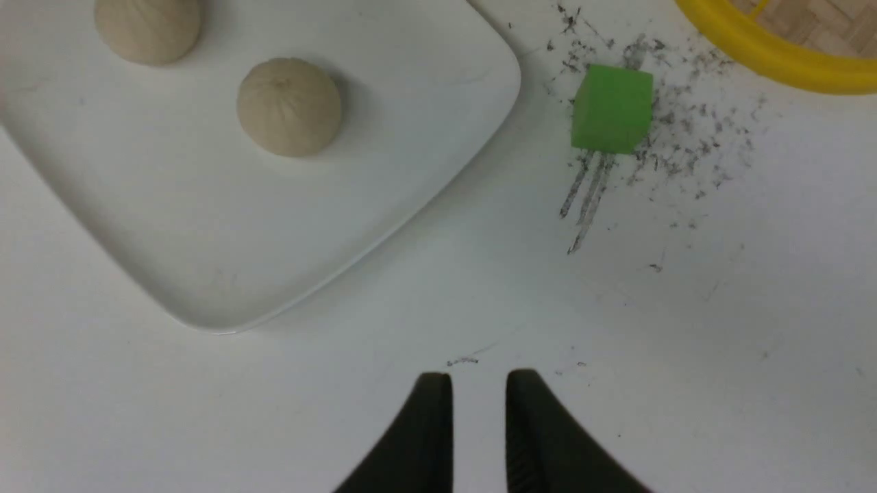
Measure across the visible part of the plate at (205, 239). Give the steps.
True size ≈ 22.8 cm
Opposite edges: (33, 166), (464, 166)
Apparent size = 464 − 33 = 431 px
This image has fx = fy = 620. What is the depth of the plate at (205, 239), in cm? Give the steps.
Depth = focal length × true size / apparent size = 620 × 22.8 / 431 = 32.8 cm
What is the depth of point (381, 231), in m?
0.33
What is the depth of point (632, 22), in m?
0.39
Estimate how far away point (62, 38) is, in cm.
35.1
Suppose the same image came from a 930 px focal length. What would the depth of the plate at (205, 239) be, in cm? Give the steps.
Depth = focal length × true size / apparent size = 930 × 22.8 / 431 = 49.2 cm
